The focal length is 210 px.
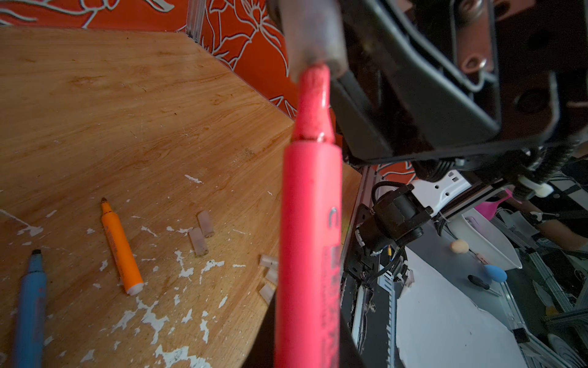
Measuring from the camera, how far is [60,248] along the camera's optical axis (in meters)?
0.223

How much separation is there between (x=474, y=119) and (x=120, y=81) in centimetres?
55.7

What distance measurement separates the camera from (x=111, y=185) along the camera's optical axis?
0.285 metres

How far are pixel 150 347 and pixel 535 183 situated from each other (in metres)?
0.380

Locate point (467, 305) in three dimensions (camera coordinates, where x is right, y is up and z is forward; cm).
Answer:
(40.5, -29.0, 49.7)

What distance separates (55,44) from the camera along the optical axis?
384 millimetres

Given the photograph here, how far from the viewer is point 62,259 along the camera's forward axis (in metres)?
0.218

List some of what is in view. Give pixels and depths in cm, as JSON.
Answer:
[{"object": "pink-red pen", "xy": [310, 239], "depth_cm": 4.6}]

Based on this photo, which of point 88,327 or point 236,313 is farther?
point 236,313

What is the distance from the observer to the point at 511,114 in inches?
2.79

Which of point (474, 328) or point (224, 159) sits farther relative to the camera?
point (474, 328)

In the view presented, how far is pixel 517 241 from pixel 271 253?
50.52 inches

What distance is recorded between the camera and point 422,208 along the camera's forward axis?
0.351 m

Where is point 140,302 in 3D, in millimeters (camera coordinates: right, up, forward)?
(-175, -129, 227)

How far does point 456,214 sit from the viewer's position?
2.122ft

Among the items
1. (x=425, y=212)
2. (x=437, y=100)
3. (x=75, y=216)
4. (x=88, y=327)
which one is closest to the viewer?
(x=437, y=100)

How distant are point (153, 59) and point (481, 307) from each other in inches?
39.21

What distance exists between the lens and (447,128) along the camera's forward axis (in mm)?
74
